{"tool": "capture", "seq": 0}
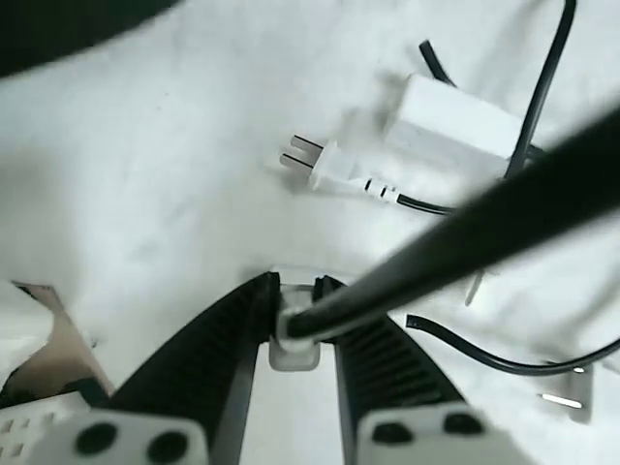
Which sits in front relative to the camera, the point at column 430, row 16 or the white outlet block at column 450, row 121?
the white outlet block at column 450, row 121
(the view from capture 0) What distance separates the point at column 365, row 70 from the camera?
21.1 centimeters
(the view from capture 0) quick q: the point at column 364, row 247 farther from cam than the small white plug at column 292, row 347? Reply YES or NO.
YES
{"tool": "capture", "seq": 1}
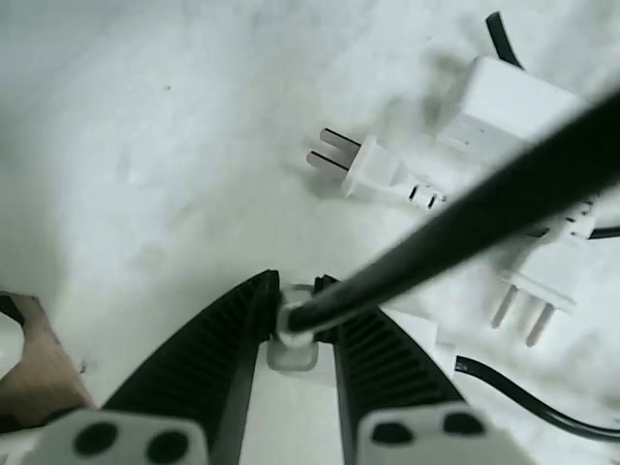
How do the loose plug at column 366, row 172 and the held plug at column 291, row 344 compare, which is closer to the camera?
the held plug
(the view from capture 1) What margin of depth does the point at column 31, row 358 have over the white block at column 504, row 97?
3.5 centimeters
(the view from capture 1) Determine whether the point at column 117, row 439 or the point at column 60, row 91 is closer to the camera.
the point at column 117, row 439
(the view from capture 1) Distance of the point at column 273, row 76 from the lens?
17.5 centimeters
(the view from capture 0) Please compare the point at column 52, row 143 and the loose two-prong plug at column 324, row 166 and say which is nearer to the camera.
the loose two-prong plug at column 324, row 166
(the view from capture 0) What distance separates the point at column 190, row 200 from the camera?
20.3 centimeters
